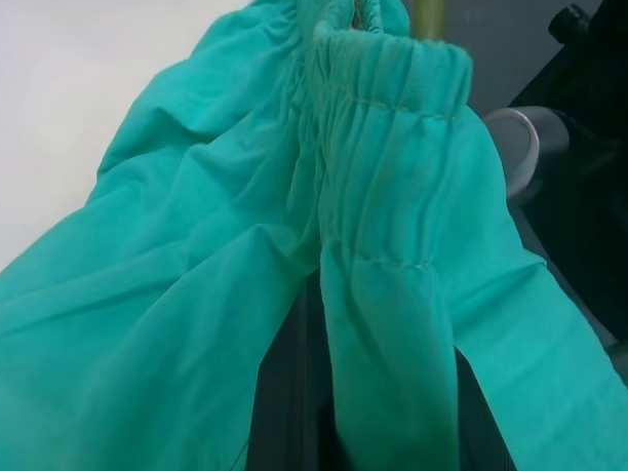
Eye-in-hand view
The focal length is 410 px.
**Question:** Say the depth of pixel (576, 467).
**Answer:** 8.4cm

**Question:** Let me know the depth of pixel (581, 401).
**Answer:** 9.2cm

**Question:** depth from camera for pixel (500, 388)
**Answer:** 9.1cm

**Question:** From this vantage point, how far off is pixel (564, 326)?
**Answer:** 10.2cm

